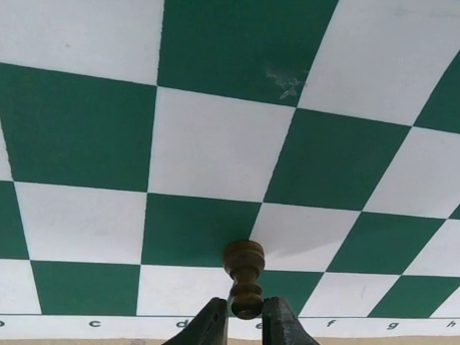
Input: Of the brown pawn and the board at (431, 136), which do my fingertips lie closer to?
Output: the brown pawn
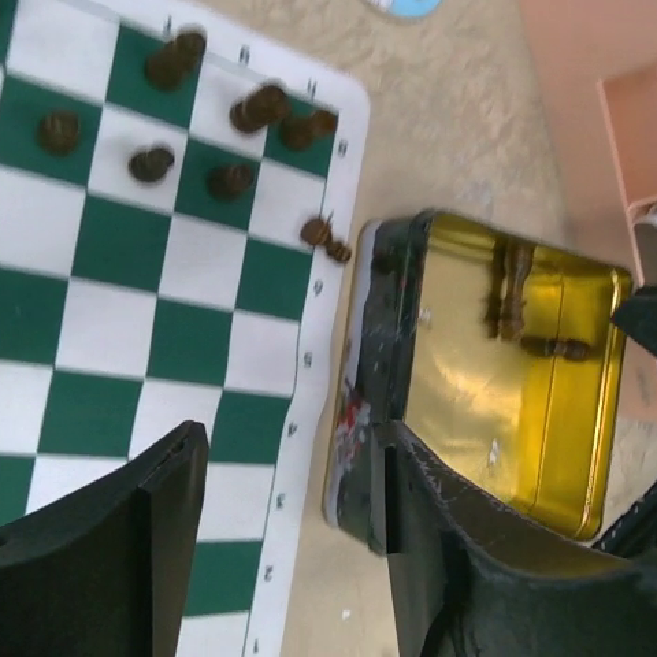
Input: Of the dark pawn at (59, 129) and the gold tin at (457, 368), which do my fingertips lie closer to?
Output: the dark pawn
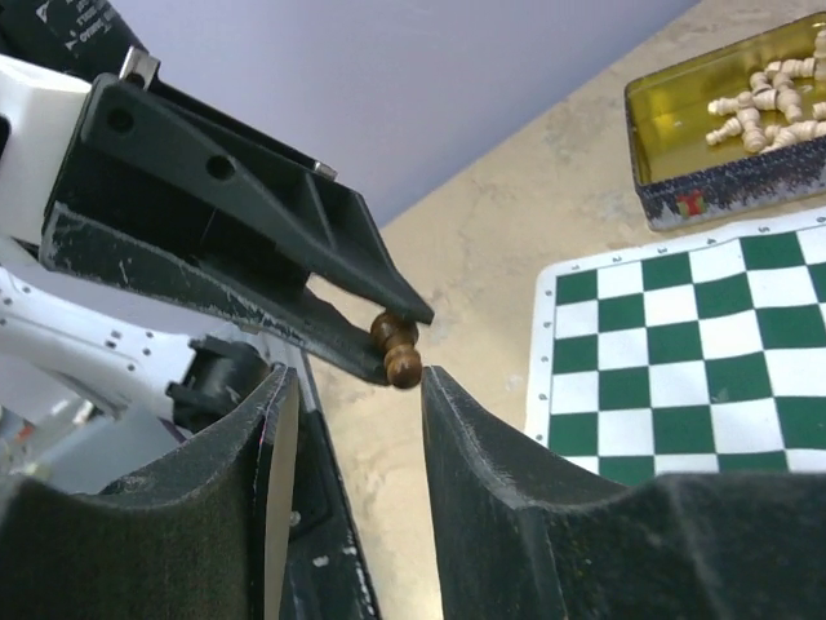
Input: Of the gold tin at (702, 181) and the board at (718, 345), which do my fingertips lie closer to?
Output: the board
